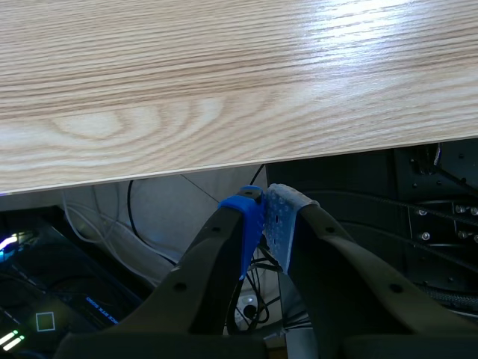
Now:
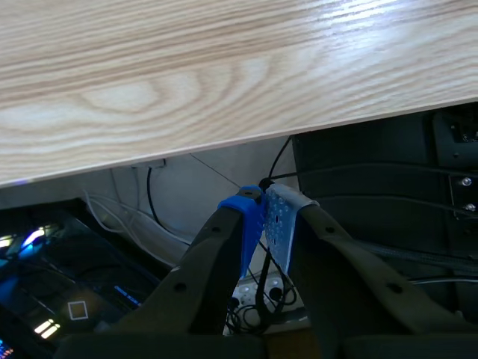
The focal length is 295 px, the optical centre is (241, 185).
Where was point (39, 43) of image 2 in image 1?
[15, 71]
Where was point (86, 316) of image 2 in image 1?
[53, 328]
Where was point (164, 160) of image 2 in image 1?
hidden
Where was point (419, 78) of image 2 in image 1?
[352, 125]
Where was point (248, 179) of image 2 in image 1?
hidden
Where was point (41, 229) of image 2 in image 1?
[14, 235]
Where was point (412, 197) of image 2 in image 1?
[375, 223]
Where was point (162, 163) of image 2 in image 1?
hidden
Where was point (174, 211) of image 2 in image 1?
[153, 223]
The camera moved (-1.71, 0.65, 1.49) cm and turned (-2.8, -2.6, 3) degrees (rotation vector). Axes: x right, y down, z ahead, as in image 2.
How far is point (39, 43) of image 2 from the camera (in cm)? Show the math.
Match in image 1: (15, 71)
Lens distortion: small
With the camera's turn undone = (15, 71) rotated by (2.8, 2.6, -3) degrees = (26, 70)
Shift in y = 70 - 43 = 27 px
Pixels from centre = 70 - 185 = -115 px
Depth = (focal length * move down - pixels from centre * move ahead) / shift = (295 * 0.65 - (-115) * 1.49) / 27 = (191.75 - (-171.35)) / 27 = 363.1 / 27 = 13.4 cm
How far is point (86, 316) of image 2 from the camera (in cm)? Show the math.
Match in image 1: (53, 328)
Lens distortion: small
With the camera's turn undone = (53, 328) rotated by (2.8, 2.6, -3) degrees = (82, 316)
Shift in x = 82 - 86 = -4 px, too small to triangulate
Depth ≈ 68.3 cm
